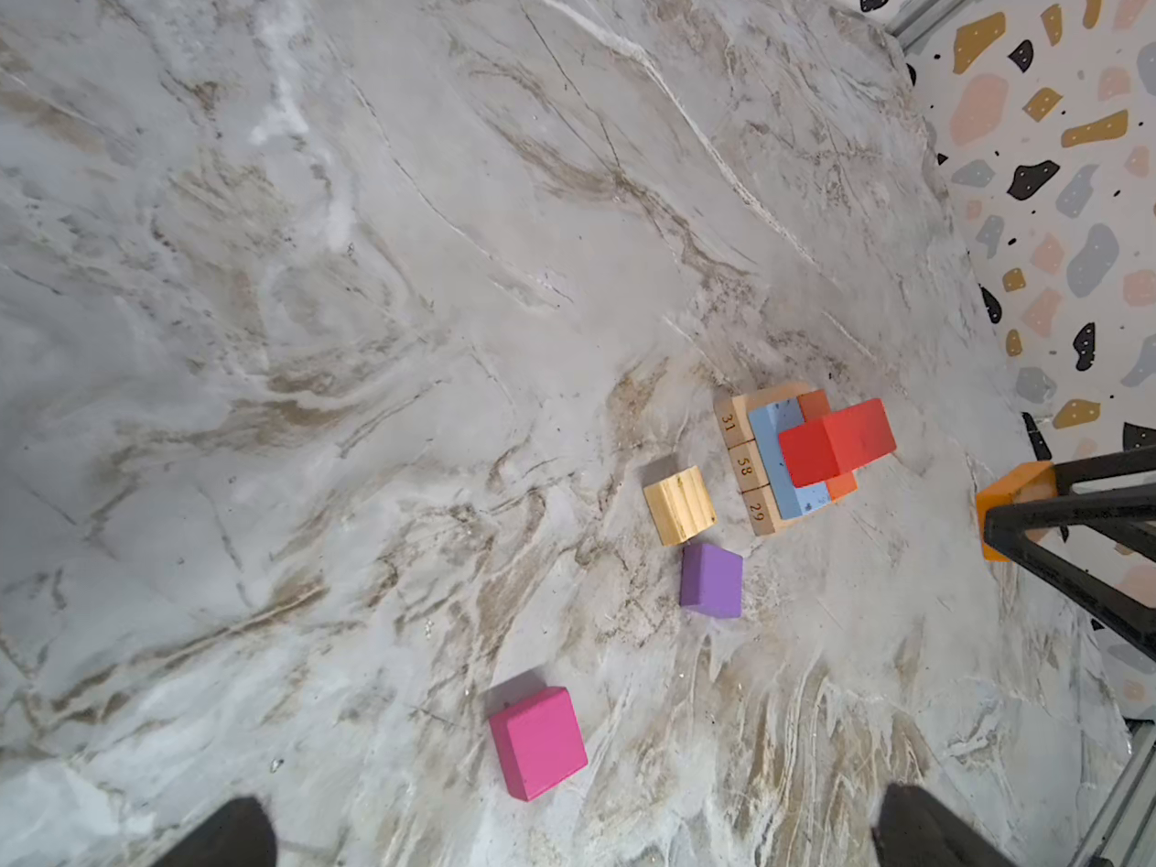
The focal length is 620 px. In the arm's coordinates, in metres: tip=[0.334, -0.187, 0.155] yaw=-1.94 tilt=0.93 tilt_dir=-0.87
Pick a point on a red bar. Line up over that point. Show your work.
Red bar: at (837, 441)
Where the gripper would land: (335, 761)
Error right in the image ~ 0.216 m
Error up in the image ~ 0.134 m
Image right, in the arm's axes = (cos(yaw), sin(yaw)) = (cos(-1.94), sin(-1.94)) = (-0.361, -0.933)
Image up, in the arm's axes = (-sin(yaw), cos(yaw)) = (0.933, -0.361)
Move = error right * image right + error up * image up = 0.216 * (-0.361, -0.933) + 0.134 * (0.933, -0.361) = (0.047, -0.250) m
New position = tip + move = (0.334, -0.187) + (0.047, -0.250) = (0.381, -0.437) m
Distance to move = sqrt(0.047**2 + (-0.250)**2) = 0.254 m
Lined up before the move (within 0.02 m)? 0.254 >= 0.02, so no
